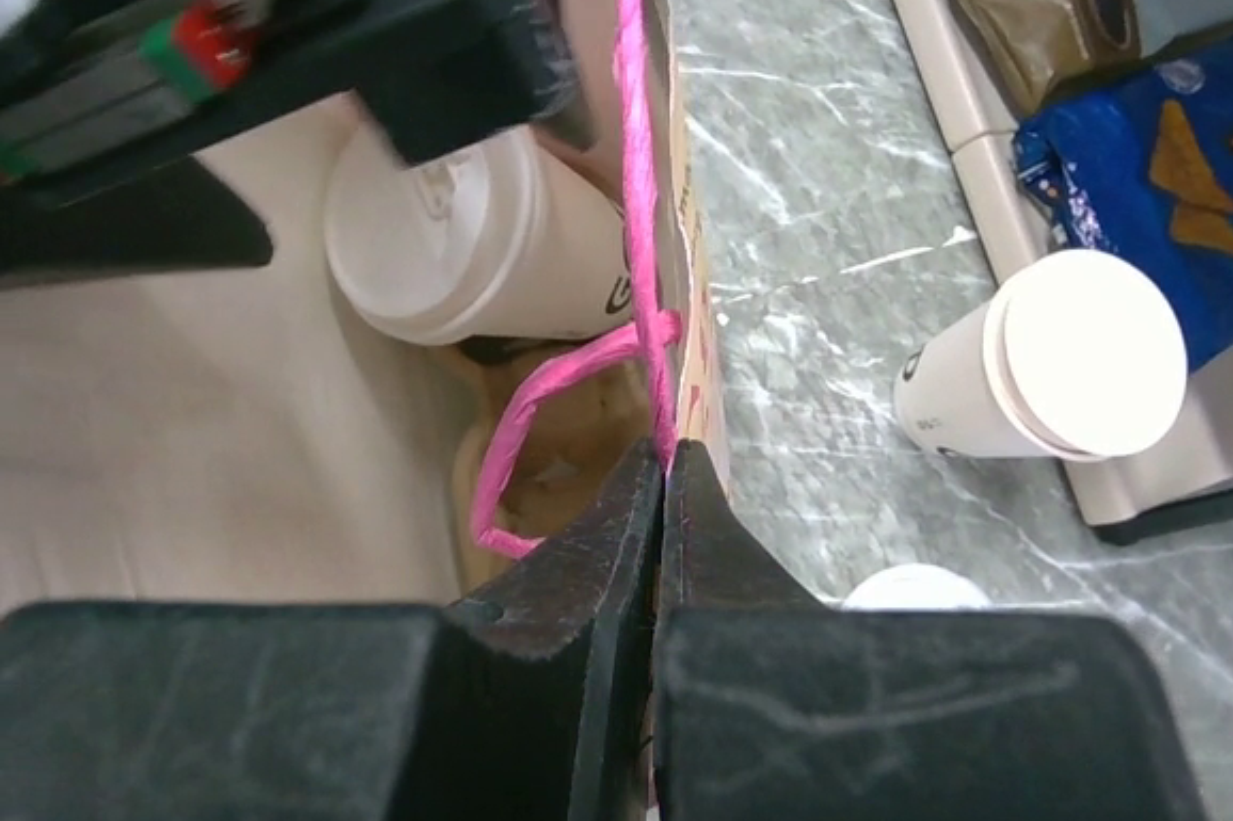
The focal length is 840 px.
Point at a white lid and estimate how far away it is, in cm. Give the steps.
Location: (1093, 329)
Endpoints: (1095, 252), (1095, 455)
Size in pixels = 455 − 252 = 203 px
Real size ≈ 8.8 cm
Depth = focal length × real size ÷ size in pixels = 840 × 8.8 ÷ 203 = 36.4 cm
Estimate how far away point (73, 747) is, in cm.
3.0
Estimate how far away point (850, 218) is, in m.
0.479
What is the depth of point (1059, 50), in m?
0.474
